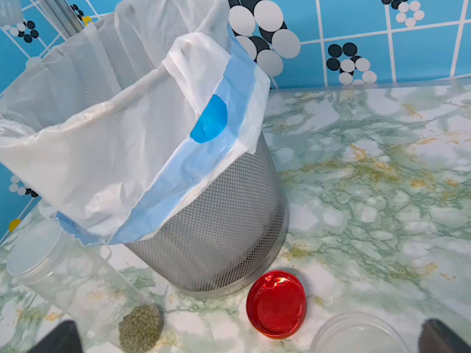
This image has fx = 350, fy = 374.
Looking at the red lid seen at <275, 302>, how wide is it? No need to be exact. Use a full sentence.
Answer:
The estimated width of the red lid seen at <275, 302> is 64 mm.
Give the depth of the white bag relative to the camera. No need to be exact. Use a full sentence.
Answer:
The distance between the camera and the white bag comes out to 238 mm.
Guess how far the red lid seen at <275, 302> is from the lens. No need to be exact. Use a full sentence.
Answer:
In camera coordinates, the red lid seen at <275, 302> has a depth of 377 mm.
